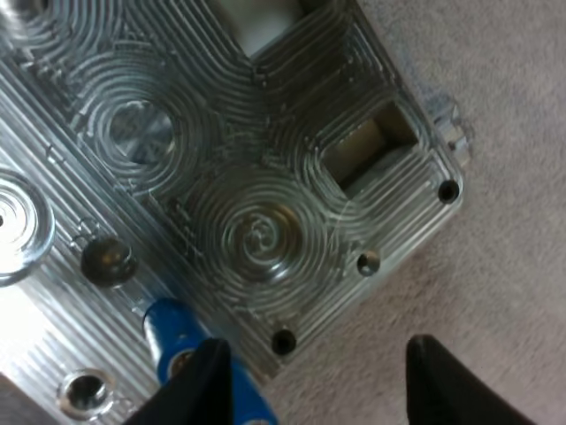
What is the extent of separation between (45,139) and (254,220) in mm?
76

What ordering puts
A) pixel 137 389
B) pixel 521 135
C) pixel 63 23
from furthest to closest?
pixel 521 135
pixel 137 389
pixel 63 23

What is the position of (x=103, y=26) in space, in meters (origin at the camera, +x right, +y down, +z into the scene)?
(-0.061, -0.063, 0.177)

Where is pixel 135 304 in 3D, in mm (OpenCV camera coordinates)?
(-55, 29, 191)

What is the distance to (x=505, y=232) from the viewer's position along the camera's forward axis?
0.315 meters

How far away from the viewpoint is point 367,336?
292mm

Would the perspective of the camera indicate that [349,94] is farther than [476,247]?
No

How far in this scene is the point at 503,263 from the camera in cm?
31.7

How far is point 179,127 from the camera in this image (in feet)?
0.618

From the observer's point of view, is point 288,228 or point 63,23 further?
point 288,228

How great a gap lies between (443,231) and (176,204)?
166 millimetres

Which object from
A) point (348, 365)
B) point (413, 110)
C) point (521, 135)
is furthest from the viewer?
point (521, 135)

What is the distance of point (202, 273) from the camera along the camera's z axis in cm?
19.8

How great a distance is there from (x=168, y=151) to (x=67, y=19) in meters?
0.051

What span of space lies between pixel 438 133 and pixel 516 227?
4.84 inches

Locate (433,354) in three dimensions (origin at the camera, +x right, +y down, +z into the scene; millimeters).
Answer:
(26, 24, 99)

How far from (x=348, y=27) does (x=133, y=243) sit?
0.371 feet

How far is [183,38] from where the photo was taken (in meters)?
0.186

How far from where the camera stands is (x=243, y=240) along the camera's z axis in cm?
20.2

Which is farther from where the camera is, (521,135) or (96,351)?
(521,135)

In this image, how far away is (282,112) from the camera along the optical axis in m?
0.201

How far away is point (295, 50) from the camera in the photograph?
0.200 metres

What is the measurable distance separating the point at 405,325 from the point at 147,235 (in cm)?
16.6
